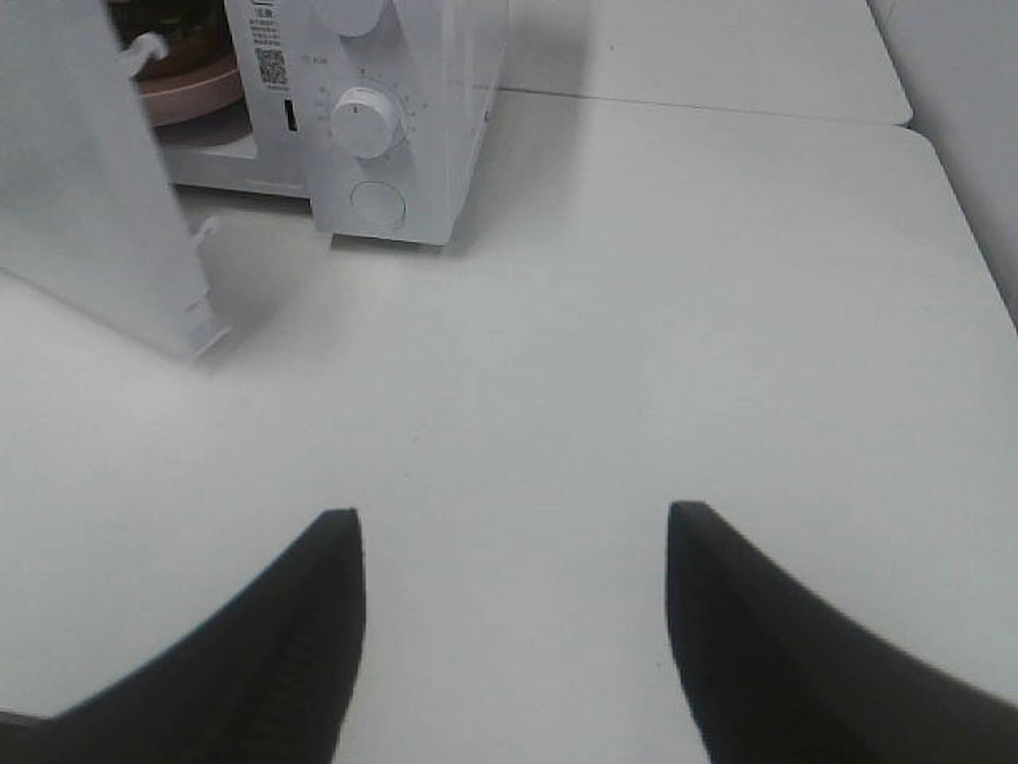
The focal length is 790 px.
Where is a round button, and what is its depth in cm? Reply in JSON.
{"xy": [376, 199], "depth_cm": 51.2}
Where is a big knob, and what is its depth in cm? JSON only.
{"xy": [366, 115], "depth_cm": 45.0}
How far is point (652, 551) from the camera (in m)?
0.401
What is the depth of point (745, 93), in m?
0.731
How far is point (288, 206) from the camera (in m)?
0.585
